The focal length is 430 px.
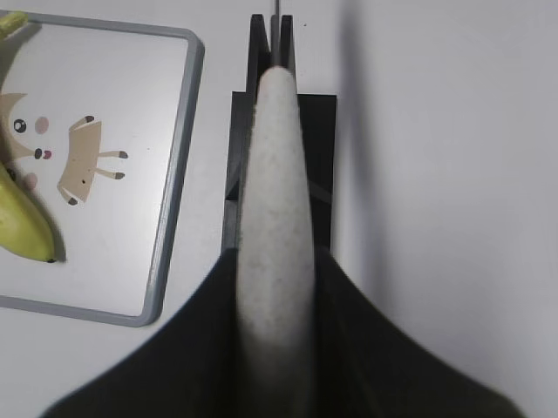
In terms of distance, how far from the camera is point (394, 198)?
1.021ft

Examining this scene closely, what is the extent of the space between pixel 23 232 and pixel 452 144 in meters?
0.305

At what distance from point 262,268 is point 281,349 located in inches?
0.64

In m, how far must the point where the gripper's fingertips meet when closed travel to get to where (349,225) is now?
0.196

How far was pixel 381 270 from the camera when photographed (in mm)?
306

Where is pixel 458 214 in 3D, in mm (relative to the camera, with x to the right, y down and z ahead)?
(127, 16, 307)

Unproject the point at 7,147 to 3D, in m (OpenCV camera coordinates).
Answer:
(-0.204, -0.034, 0.323)

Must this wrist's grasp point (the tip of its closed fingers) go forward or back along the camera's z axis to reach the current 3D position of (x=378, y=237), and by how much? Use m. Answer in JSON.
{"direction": "forward", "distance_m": 0.188}

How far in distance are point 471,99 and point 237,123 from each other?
0.567ft

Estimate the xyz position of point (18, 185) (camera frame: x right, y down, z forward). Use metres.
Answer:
(-0.194, -0.006, 0.319)

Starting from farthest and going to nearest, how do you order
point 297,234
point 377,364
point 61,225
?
point 61,225, point 297,234, point 377,364

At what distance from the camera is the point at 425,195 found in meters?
0.310

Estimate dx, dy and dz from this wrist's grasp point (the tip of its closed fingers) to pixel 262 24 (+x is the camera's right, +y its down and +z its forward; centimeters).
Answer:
(-0.7, -10.6, 8.5)

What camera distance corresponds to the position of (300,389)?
8.5 centimetres

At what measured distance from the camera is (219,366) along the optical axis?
0.072 metres

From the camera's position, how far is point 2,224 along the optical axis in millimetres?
287

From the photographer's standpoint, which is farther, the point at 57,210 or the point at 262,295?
the point at 57,210

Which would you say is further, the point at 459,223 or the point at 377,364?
the point at 459,223

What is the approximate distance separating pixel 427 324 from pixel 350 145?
0.138m

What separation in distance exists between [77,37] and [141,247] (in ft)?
0.555

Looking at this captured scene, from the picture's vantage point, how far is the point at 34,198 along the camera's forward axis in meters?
0.318

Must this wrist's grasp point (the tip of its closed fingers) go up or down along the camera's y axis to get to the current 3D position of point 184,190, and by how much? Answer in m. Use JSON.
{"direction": "up", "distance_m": 0.027}

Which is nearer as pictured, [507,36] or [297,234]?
[297,234]

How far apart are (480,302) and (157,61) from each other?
292mm

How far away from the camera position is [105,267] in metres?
0.310

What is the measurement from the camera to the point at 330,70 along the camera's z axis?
12.75 inches

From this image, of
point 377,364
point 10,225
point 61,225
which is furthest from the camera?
point 61,225
